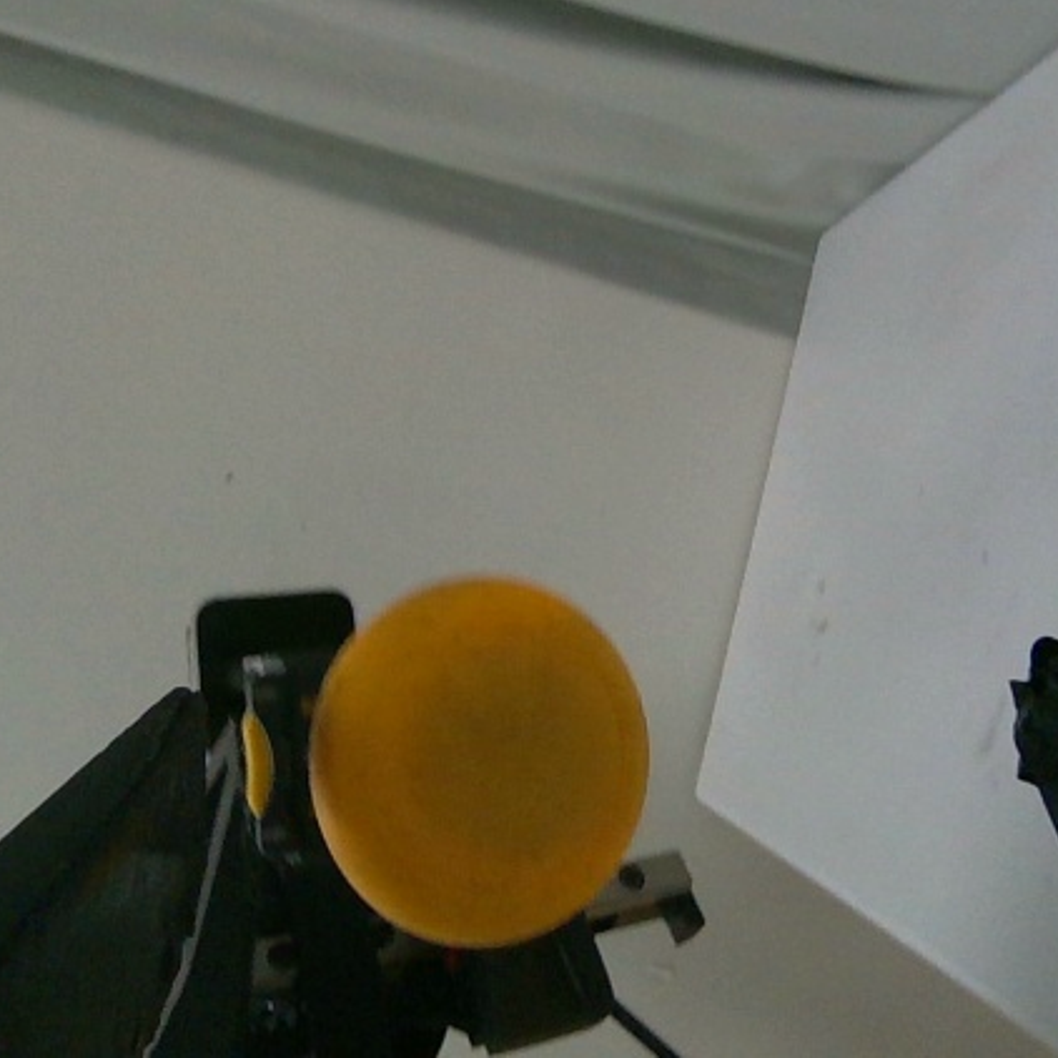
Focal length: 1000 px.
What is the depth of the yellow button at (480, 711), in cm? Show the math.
Actual size ≈ 3.9 cm
Opposite edges: (480, 580), (480, 946)
Size in pixels = 946 - 580 = 366 px
Distance = focal length · actual size / size in pixels = 1000 · 3.9 / 366 = 10.7 cm
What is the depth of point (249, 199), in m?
0.806
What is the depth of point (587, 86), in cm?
64.3
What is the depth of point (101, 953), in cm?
7.7
